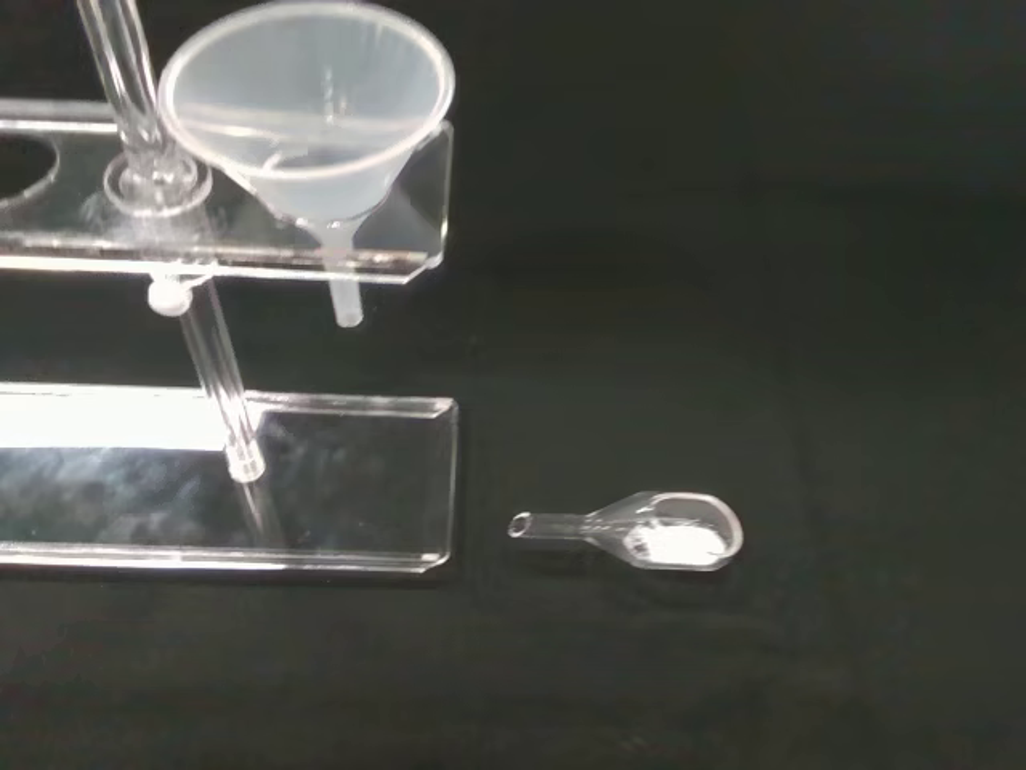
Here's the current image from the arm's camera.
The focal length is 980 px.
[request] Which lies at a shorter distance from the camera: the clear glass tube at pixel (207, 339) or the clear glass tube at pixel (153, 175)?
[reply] the clear glass tube at pixel (153, 175)
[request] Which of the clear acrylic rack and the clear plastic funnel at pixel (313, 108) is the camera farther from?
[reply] the clear acrylic rack
